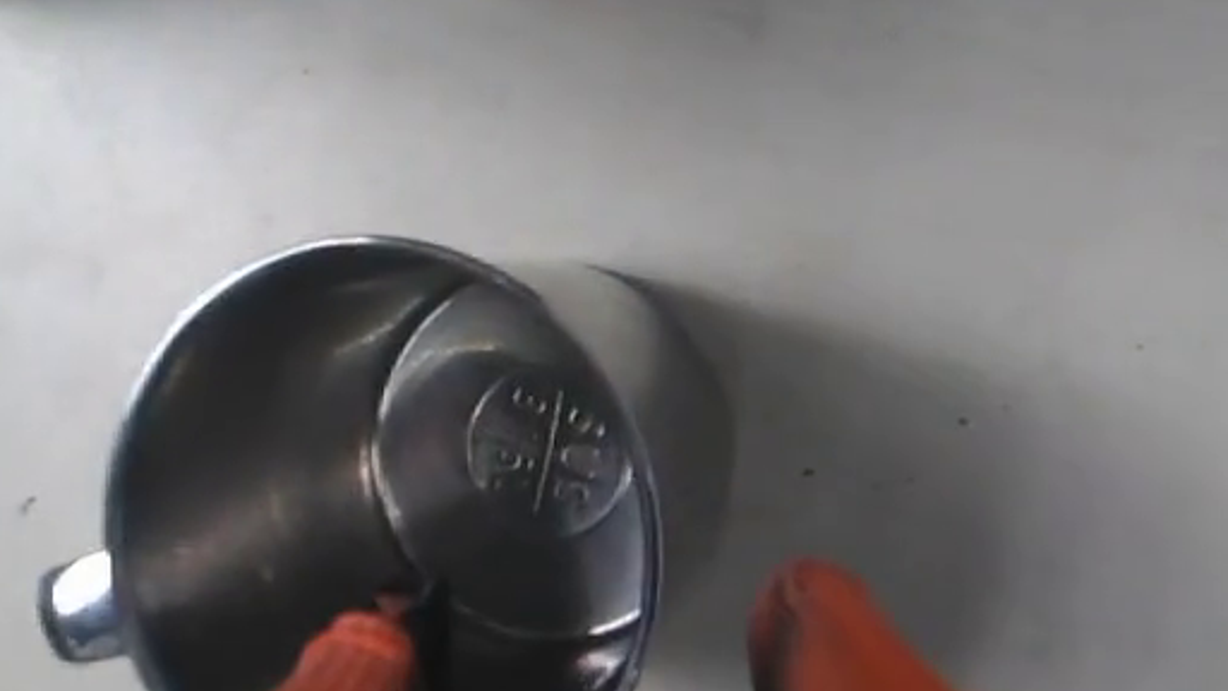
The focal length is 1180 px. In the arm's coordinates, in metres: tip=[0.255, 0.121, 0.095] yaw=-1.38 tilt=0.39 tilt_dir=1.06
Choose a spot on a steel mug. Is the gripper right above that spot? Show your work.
Steel mug: pixel (384, 514)
Where the gripper would land: (781, 451)
Gap right in the image ~ -0.072 m
Gap up in the image ~ -0.014 m
Image right, in the arm's axes = (cos(yaw), sin(yaw)) = (cos(-1.38), sin(-1.38)) = (0.190, -0.982)
Image up, in the arm's axes = (-sin(yaw), cos(yaw)) = (0.982, 0.190)
Move = gap right * image right + gap up * image up = -0.072 * (0.190, -0.982) + (-0.014) * (0.982, 0.190) = (-0.027, 0.068) m
Target = tip + move = (0.255, 0.121) + (-0.027, 0.068) = (0.228, 0.189) m
Length of the move = sqrt((-0.027)**2 + 0.068**2) = 0.073 m
Lined up (within 0.02 m)? 0.073 >= 0.02, so no
